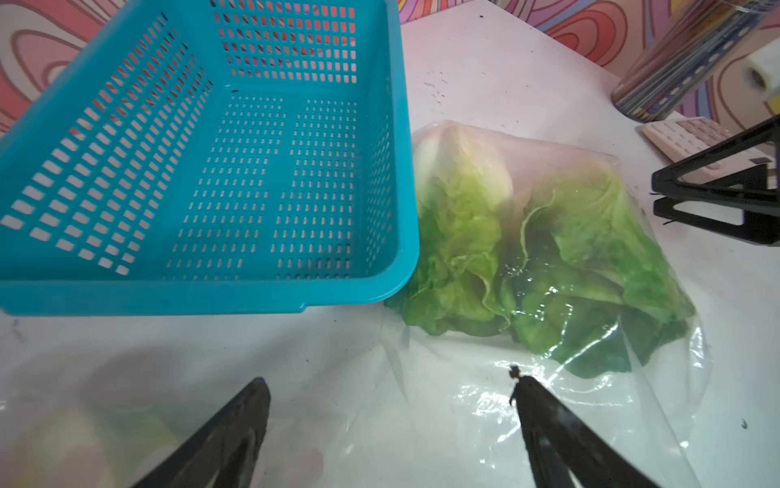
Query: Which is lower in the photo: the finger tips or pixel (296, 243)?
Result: the finger tips
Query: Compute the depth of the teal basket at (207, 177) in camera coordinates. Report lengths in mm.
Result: ~297 millimeters
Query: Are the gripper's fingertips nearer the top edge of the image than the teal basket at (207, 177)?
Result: no
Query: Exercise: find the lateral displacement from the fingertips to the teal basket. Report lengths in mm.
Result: left 201 millimeters
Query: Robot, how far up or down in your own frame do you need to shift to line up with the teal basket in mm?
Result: up 11 millimeters
